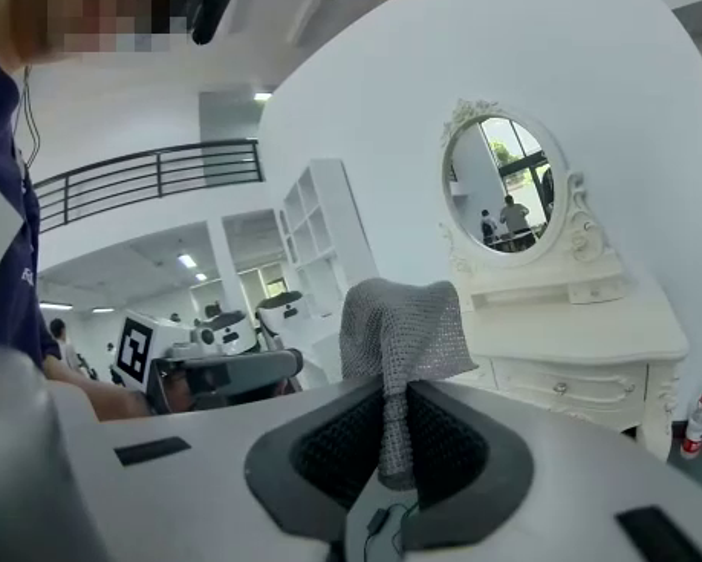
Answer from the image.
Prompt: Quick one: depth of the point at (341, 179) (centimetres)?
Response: 156.5 cm from the camera.

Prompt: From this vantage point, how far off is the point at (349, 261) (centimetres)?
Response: The camera is 155.7 cm from the point at (349, 261).

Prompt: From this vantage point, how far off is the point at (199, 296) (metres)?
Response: Maybe 3.683 m.

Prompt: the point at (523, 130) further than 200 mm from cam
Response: yes

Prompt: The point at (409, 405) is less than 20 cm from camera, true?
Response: yes

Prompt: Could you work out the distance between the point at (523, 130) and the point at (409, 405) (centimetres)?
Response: approx 94.5 cm

